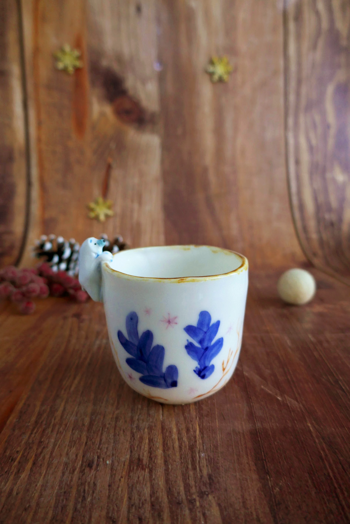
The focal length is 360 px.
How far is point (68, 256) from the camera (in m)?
0.394
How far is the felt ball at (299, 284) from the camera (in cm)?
32.5
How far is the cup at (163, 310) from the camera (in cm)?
19.9
